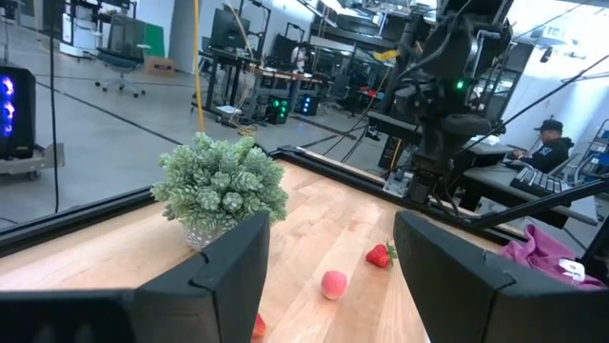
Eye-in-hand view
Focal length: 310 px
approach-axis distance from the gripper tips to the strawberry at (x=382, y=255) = 28.9 cm
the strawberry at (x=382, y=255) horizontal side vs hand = Right
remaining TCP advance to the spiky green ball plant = 19.5 cm
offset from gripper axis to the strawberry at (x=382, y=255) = 9.9 cm right, 21.2 cm down
